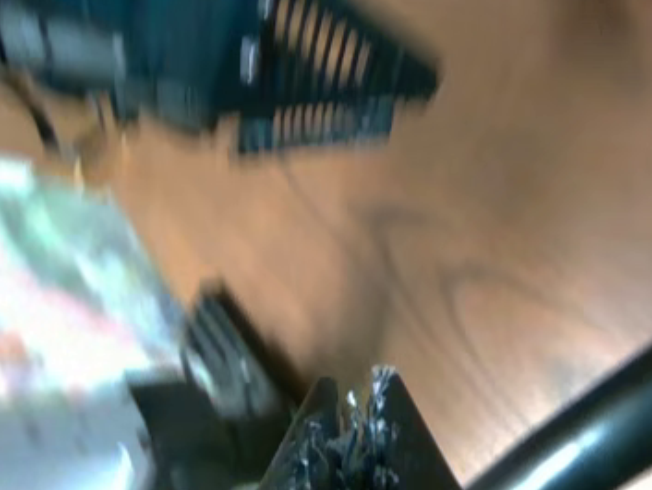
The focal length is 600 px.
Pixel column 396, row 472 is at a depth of 2.8 inches.
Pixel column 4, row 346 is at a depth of 38.9 inches.
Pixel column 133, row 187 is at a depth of 33.5 inches.
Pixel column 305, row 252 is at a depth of 22.5 inches.
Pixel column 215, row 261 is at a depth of 26.6 inches.
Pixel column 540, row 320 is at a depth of 15.7 inches.
